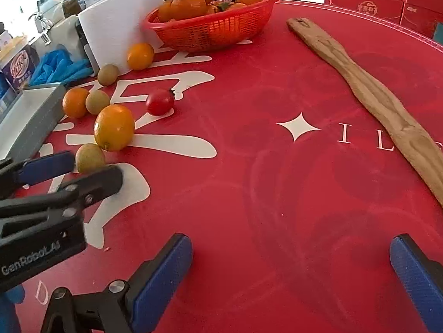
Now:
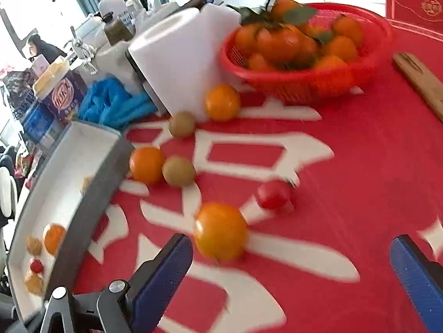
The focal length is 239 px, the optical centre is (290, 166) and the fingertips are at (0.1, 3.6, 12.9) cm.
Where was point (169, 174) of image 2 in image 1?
[90, 102]
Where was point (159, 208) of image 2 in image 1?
[79, 135]
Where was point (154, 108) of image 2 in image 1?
[91, 71]
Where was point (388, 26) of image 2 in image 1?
out of view
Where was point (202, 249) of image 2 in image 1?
[97, 143]
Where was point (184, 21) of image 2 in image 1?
out of view
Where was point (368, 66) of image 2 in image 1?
[245, 11]
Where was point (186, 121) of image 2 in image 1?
[111, 71]
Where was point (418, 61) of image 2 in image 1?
[309, 22]
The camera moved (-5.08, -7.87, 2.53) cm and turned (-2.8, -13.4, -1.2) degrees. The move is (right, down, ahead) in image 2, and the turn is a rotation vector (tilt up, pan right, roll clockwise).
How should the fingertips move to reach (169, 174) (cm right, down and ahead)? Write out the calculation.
Match in image 1: (90, 102)
Lens distortion: too large to triangulate
Depth by eye ≈ 17.2 cm
Right of the camera ≈ -9.5 cm
Down from the camera ≈ 0.7 cm
Offset = (right, down, depth) - fingertips = (-9.5, 0.7, 17.2) - (0.1, 3.6, 12.9) = (-9.6, -2.9, 4.3) cm
Would the fingertips close on that exact spot? no
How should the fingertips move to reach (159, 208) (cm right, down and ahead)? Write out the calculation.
Match in image 1: (79, 135)
Lens distortion: too large to triangulate
Depth by eye ≈ 17.9 cm
Right of the camera ≈ -11.0 cm
Down from the camera ≈ 3.5 cm
Offset = (right, down, depth) - fingertips = (-11.0, 3.5, 17.9) - (0.1, 3.6, 12.9) = (-11.1, -0.1, 5.0) cm
Would the fingertips close on that exact spot? no
